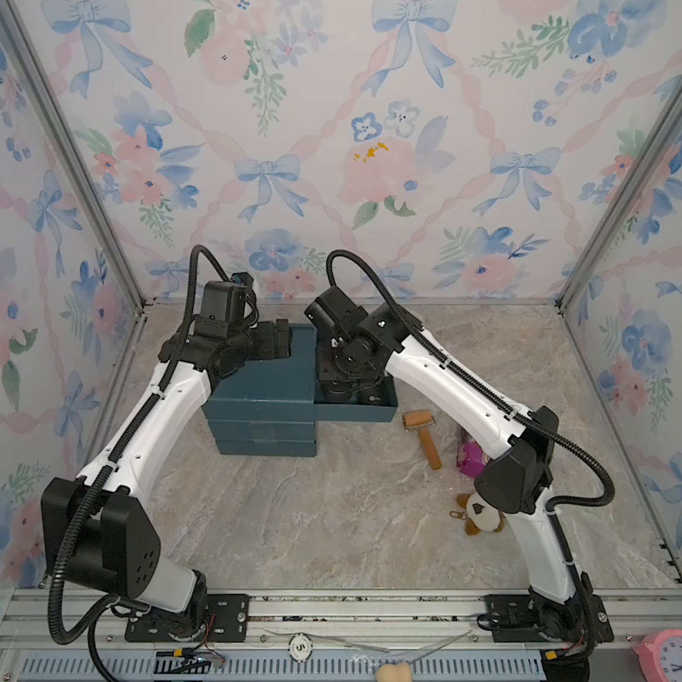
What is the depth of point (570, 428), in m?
0.996
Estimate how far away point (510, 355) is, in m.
1.130
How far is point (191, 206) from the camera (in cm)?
105.0
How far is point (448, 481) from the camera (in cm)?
91.7
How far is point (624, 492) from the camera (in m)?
0.906
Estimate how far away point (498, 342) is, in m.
1.157
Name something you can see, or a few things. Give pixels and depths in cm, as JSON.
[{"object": "teal drawer cabinet", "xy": [265, 407], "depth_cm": 77.4}, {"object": "purple snack bag", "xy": [472, 460], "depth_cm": 88.2}, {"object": "brown plush dog toy", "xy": [480, 516], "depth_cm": 84.4}]
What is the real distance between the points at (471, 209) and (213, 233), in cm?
62.8
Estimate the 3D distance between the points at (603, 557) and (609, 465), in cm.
20.3
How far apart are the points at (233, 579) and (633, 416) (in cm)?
92.1
